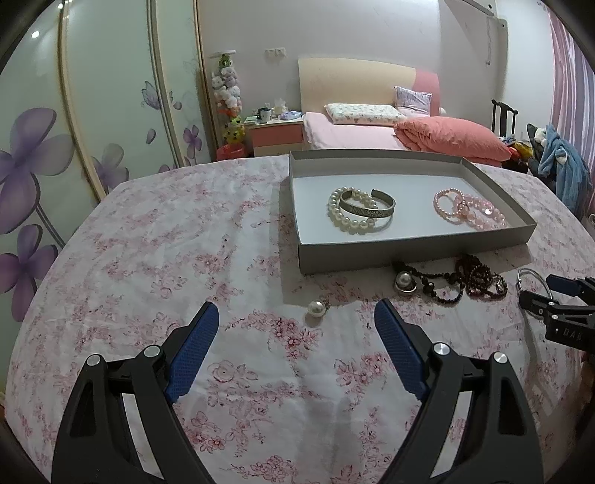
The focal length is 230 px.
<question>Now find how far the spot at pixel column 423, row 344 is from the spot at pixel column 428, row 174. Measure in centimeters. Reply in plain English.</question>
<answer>The 3D distance between the spot at pixel column 428, row 174 and the spot at pixel column 423, row 344 comes to 34.4 cm.</answer>
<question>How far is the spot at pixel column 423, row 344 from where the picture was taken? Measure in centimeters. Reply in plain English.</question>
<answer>In camera coordinates, the spot at pixel column 423, row 344 has a depth of 7.2 cm.</answer>
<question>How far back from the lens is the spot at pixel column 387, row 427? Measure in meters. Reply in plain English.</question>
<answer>The spot at pixel column 387, row 427 lies at roughly 0.098 m from the camera.</answer>
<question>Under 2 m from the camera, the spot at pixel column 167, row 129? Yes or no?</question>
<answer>Yes</answer>
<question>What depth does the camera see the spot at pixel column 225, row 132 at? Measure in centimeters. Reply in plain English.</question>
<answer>In this image, the depth of the spot at pixel column 225, row 132 is roughly 186.2 cm.</answer>
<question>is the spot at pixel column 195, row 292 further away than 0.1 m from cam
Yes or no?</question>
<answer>Yes</answer>
